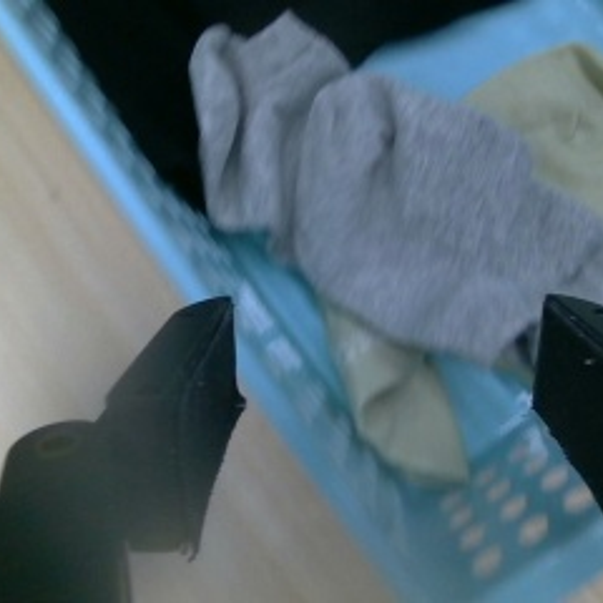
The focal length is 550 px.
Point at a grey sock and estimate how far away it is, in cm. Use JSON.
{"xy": [423, 214], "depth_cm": 20.4}
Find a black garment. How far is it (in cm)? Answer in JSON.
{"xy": [134, 48], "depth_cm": 20.3}
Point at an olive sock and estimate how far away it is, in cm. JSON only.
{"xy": [579, 119], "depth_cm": 21.7}
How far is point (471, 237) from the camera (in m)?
0.204
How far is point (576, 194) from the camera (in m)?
0.213
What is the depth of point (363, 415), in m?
0.176
